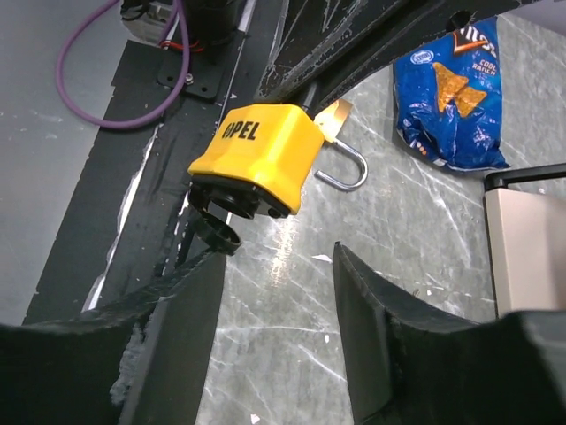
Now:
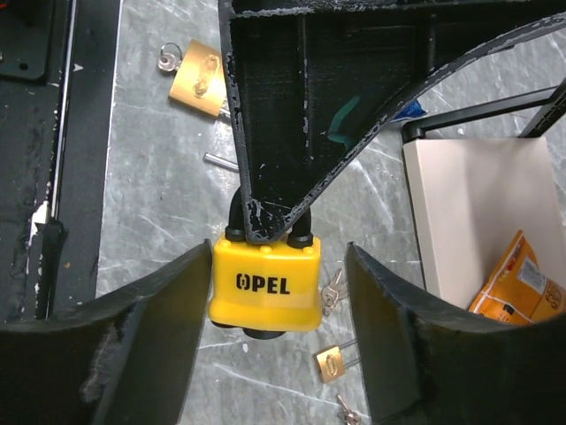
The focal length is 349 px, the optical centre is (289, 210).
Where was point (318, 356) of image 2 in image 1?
hidden
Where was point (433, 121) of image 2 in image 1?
[516, 174]
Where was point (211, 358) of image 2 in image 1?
[297, 339]
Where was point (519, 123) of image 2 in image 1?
out of view
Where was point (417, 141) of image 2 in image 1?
[500, 189]
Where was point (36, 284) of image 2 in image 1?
[179, 244]
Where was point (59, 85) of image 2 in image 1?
[221, 105]
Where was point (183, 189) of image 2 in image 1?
hidden
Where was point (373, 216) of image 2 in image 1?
[452, 250]
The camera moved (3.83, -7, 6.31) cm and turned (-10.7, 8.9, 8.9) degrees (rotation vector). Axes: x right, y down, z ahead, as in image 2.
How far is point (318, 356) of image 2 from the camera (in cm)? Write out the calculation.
Match in image 1: hidden, so can't triangulate
Depth ≈ 35.3 cm
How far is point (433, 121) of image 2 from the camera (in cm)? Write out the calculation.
Match in image 1: (516, 174)
Lens distortion: small
Without the rotation = (516, 174) rotated by (10.7, -8.9, -8.9) degrees = (441, 82)
Shift in y = 82 − 121 = -39 px
Pixels from centre = 82 − 210 = -128 px
Depth = (focal length × move down − pixels from centre × move ahead) ÷ shift = (349 × (-7) − (-128) × 6.31) ÷ (-39) = (-2443 − (-807.68)) ÷ (-39) = -1635.32 ÷ (-39) = 41.9 cm
